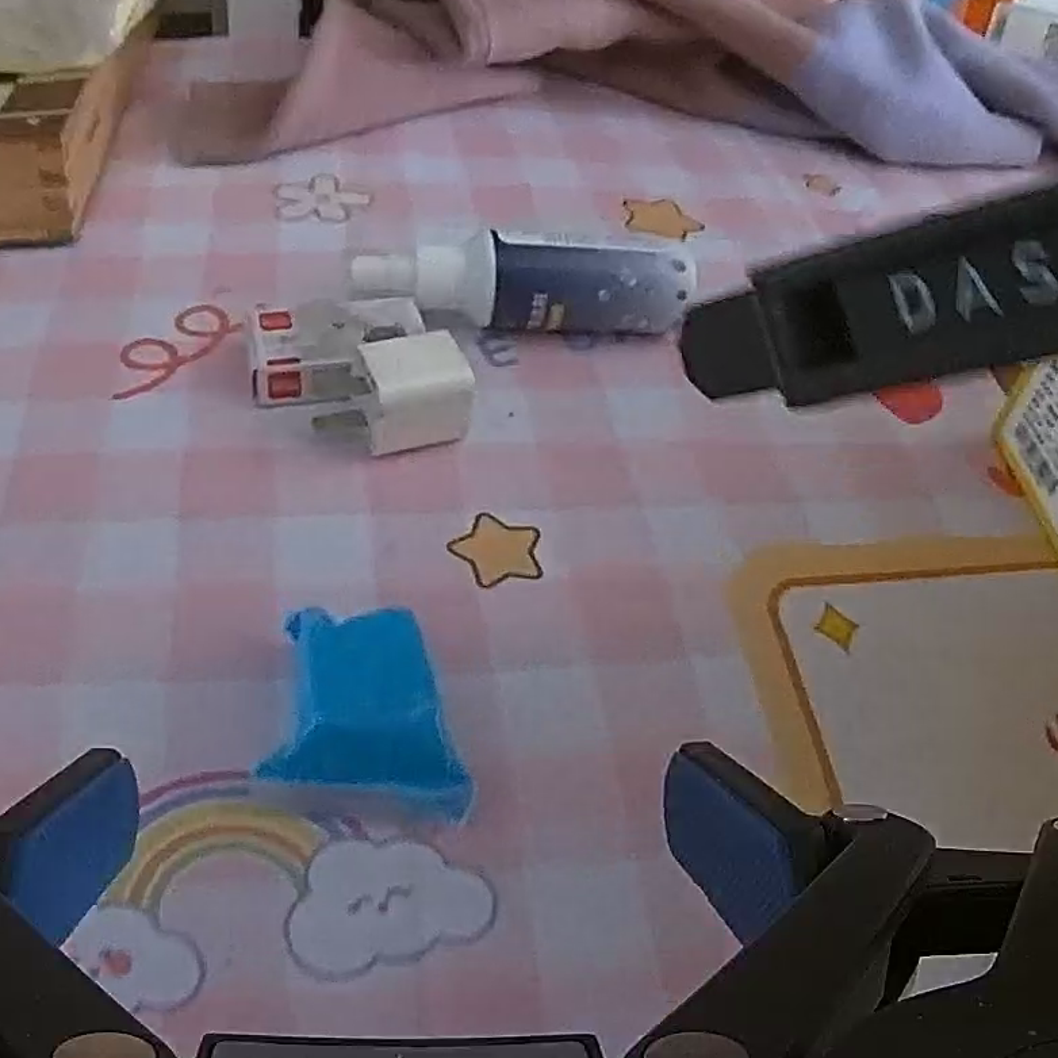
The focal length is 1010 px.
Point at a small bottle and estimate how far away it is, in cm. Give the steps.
Position in the image: (494, 278)
Edge pixels: (349, 271), (691, 292)
Size in the image = √((691 − 349)² + (292 − 271)²) = 343 px
True size ≈ 11.4 cm
Depth = focal length × true size ÷ size in the image = 1010 × 11.4 ÷ 343 = 33.6 cm
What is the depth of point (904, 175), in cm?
46.7
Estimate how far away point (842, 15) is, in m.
0.438
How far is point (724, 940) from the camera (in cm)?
20.4
